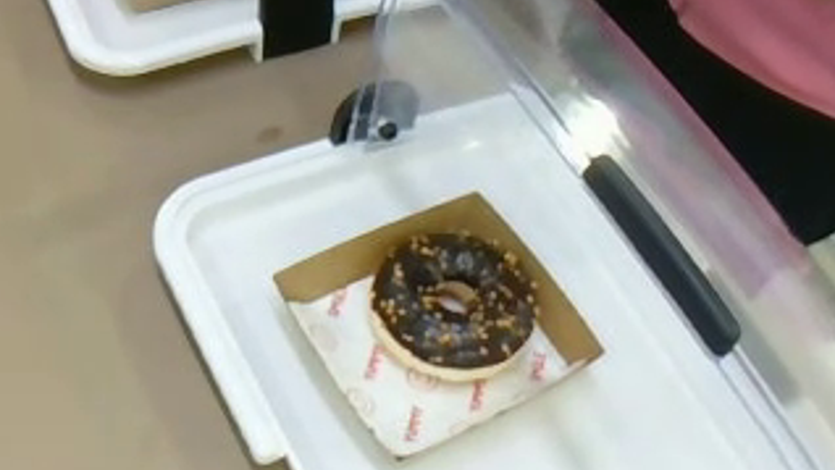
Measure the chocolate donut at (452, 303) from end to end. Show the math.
Actual size ≈ 9.1 cm
Edge pixels: (371, 307), (534, 307)
Size in pixels = 534 − 371 = 163 px
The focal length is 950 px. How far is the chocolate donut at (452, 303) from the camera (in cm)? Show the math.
Depth = focal length × actual size / size in pixels = 950 × 9.1 / 163 = 53.0 cm
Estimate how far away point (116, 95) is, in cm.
60.4
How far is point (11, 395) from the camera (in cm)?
48.9
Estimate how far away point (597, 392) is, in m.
0.543
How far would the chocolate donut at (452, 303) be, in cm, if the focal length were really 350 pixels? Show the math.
Depth = focal length × actual size / size in pixels = 350 × 9.1 / 163 = 19.5 cm
